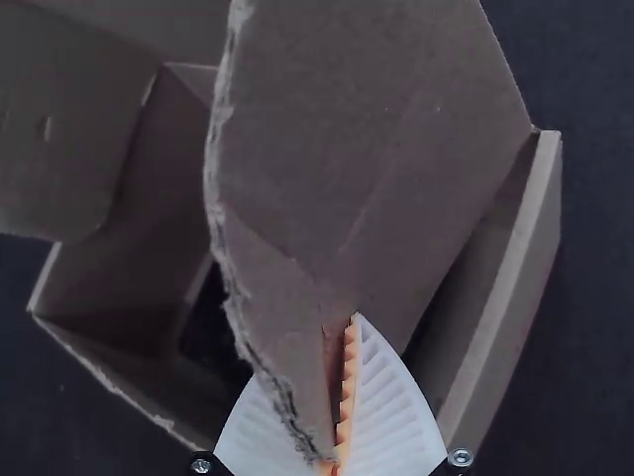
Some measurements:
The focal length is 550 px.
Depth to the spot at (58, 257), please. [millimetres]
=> Looks like 207 millimetres.
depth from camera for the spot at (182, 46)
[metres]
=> Approximately 0.211 metres.
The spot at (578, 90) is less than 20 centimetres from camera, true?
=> No.
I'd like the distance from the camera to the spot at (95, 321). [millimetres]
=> I'd estimate 233 millimetres.
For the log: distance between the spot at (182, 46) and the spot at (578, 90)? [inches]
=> About 7.7 inches, straight-line.
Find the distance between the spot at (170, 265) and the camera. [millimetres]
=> Approximately 266 millimetres.
